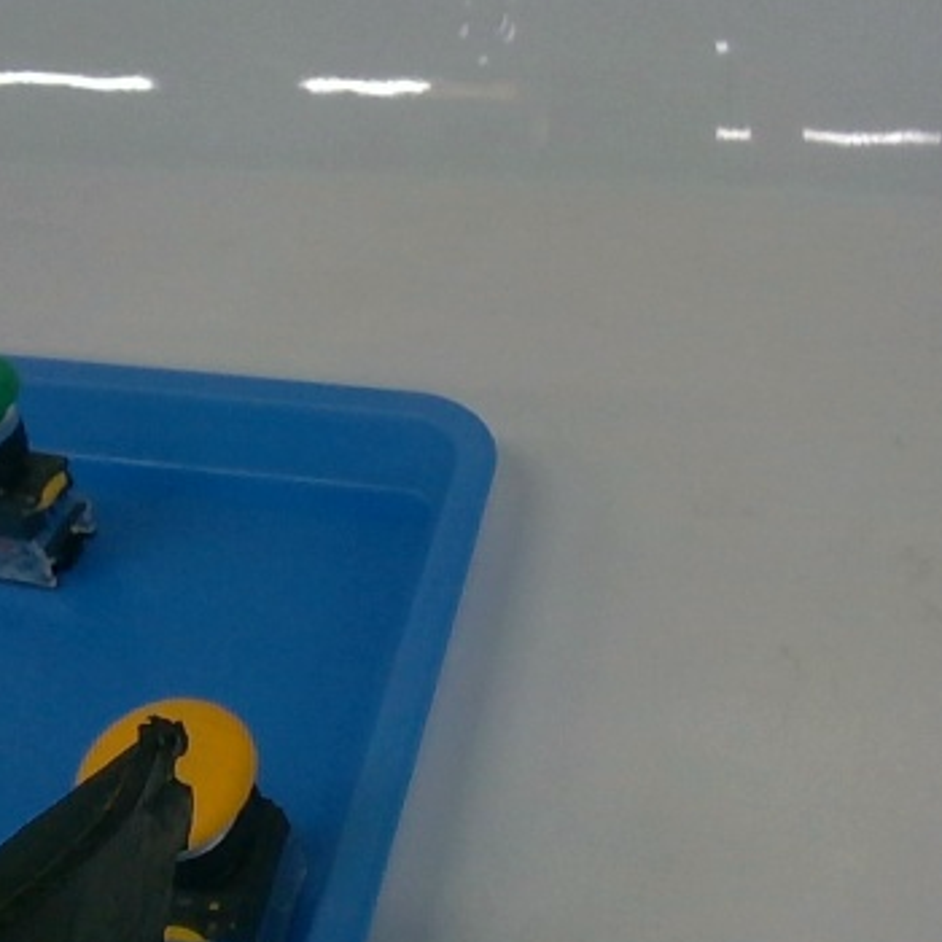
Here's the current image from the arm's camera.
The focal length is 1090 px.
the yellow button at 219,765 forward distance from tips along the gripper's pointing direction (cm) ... 10.3
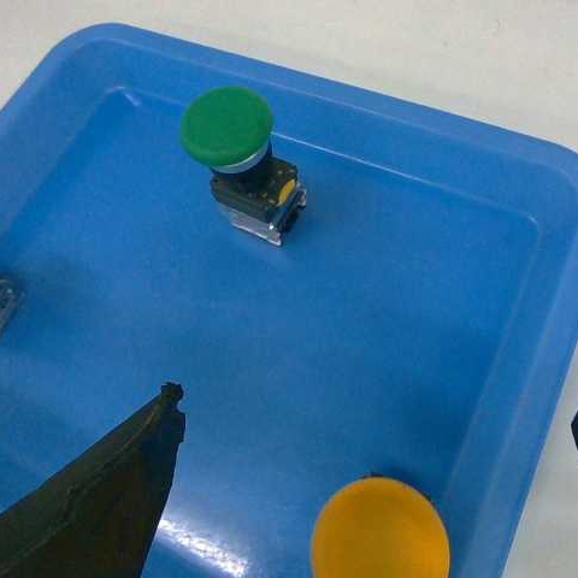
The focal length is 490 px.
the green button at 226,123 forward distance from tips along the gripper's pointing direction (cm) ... 12.7
